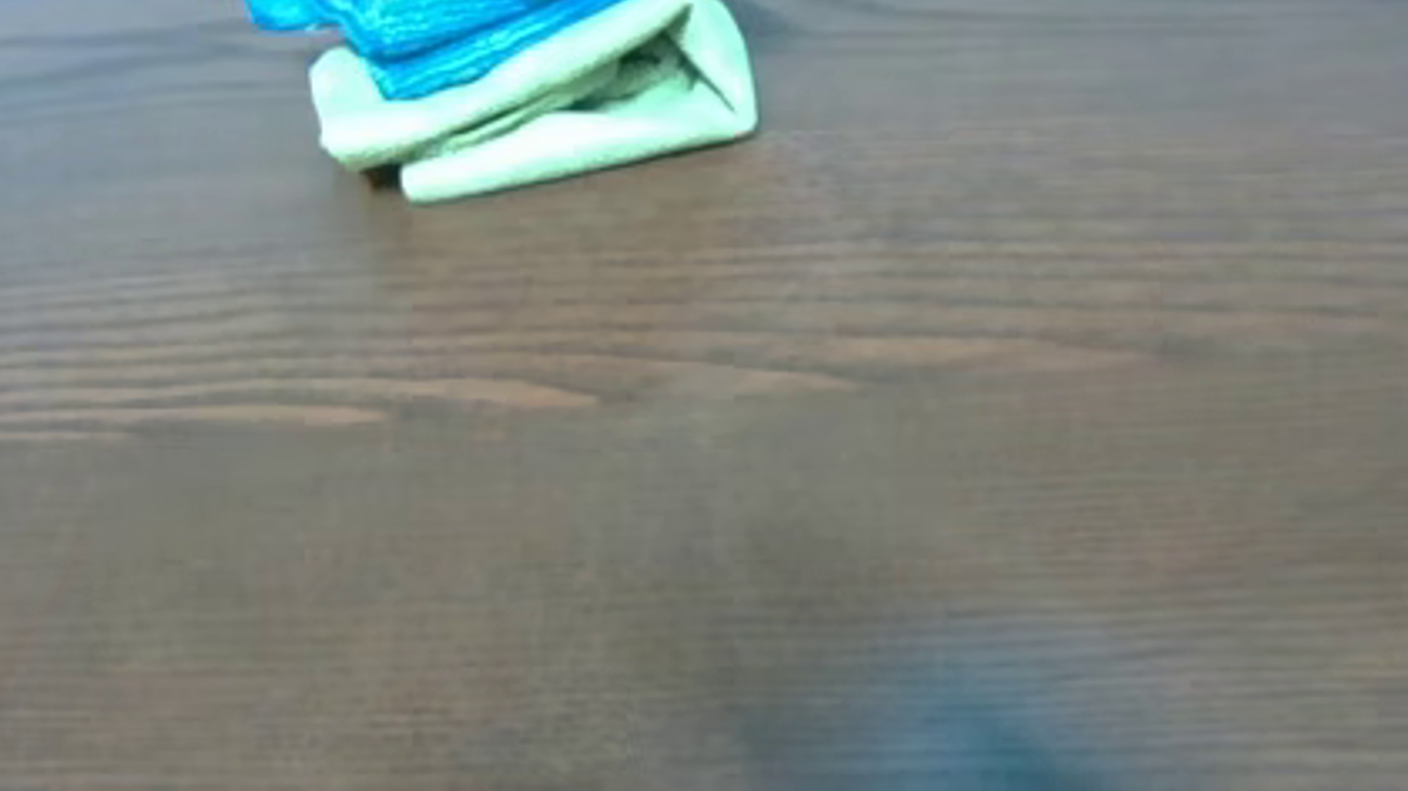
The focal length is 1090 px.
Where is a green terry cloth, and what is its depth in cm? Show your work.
Location: (618, 95)
Edges: (324, 137), (745, 55)
Size in pixels = sqrt((745 - 324)^2 + (137 - 55)^2) = 429 px
Physical size: about 14.9 cm
Depth = focal length * physical size / size in pixels = 1090 * 14.9 / 429 = 37.9 cm
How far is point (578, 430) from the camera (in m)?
0.310
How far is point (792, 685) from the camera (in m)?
0.251
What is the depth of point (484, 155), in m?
0.381
